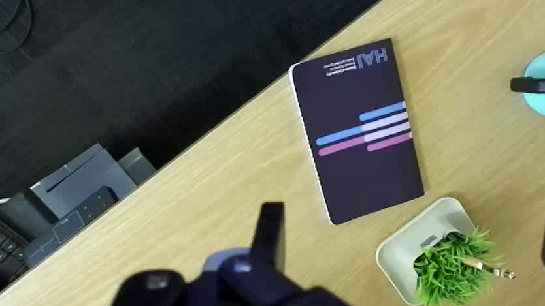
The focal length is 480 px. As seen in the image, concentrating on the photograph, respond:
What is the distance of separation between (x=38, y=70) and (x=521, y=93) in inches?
47.07

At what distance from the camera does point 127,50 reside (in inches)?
53.06

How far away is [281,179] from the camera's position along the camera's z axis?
607mm

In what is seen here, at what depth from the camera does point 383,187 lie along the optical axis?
0.613 metres

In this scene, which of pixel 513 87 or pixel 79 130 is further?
pixel 79 130

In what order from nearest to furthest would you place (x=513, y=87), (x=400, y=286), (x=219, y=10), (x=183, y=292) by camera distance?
(x=183, y=292) < (x=513, y=87) < (x=400, y=286) < (x=219, y=10)

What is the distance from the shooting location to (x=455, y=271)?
0.565 m

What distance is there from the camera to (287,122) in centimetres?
59.5

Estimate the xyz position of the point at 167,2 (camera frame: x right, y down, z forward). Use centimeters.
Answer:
(-27.6, -40.2, 133.3)

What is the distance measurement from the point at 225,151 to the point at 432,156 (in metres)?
0.272

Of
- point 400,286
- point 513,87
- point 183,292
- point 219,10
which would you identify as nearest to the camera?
point 183,292

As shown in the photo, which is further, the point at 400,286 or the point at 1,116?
the point at 1,116

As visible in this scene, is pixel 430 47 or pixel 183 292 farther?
pixel 430 47

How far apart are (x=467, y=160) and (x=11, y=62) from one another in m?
1.193

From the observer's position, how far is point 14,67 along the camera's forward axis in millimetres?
1335

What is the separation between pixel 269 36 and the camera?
1.371m

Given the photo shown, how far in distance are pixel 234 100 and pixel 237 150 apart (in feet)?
2.669

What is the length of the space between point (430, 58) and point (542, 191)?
0.859 feet

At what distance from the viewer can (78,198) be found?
98.9cm

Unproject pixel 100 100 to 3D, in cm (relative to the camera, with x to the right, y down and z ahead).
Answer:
(-46.1, -14.1, 136.7)

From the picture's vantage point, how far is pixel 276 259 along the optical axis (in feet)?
0.419

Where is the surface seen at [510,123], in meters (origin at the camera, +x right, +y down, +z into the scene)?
(0.328, -0.041, 0.630)

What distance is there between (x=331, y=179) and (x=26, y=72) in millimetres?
1052
